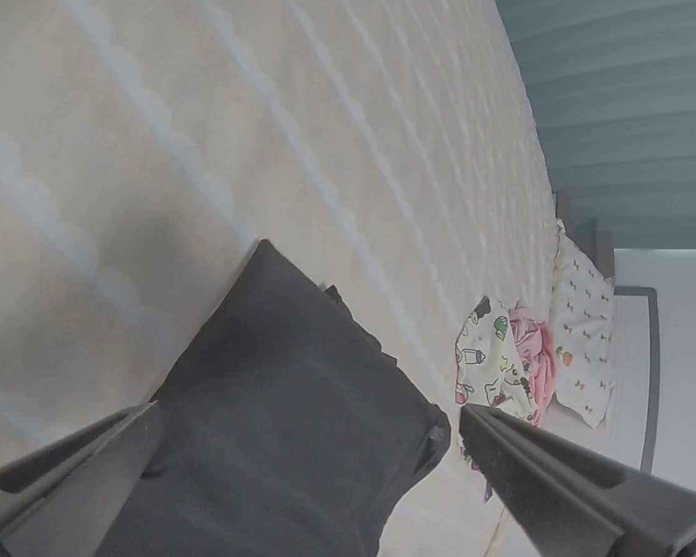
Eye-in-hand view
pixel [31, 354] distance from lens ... 10.3 centimetres
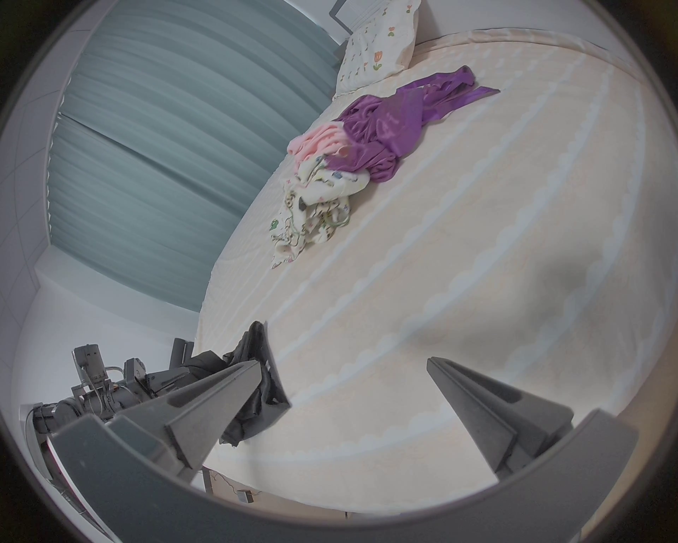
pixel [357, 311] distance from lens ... 20.8 centimetres
